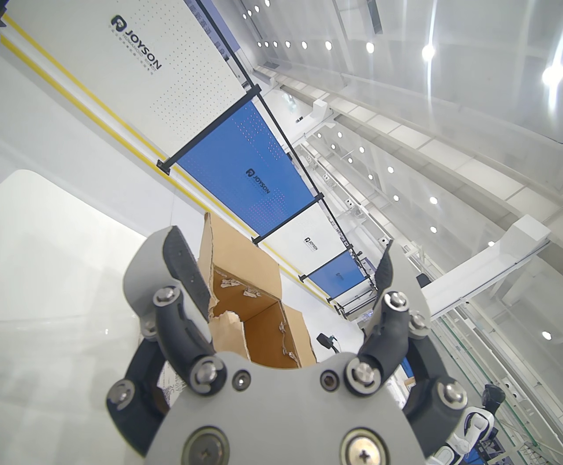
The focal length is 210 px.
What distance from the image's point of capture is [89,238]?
0.398 m

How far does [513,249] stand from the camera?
5375mm

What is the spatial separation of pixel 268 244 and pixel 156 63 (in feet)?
7.579

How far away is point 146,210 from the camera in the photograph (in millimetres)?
1458

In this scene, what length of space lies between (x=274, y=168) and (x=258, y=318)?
79.22 inches

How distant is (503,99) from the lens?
5.479 m

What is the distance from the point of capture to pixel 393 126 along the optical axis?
336.16 inches

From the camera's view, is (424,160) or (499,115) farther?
(424,160)

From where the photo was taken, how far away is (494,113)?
5.943m

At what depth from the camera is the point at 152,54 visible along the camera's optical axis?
1471 millimetres

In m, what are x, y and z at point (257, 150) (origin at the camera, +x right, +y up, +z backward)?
(-0.303, 0.854, -2.191)

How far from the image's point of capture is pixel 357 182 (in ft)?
32.616

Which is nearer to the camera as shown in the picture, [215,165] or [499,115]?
[215,165]

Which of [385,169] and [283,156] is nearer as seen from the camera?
[283,156]

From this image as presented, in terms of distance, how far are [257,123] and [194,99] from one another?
0.579 metres

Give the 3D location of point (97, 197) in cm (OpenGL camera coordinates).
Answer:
(-109.6, 20.1, -116.3)

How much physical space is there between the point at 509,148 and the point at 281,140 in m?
8.126

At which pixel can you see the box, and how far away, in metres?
[245,298], 0.555 metres
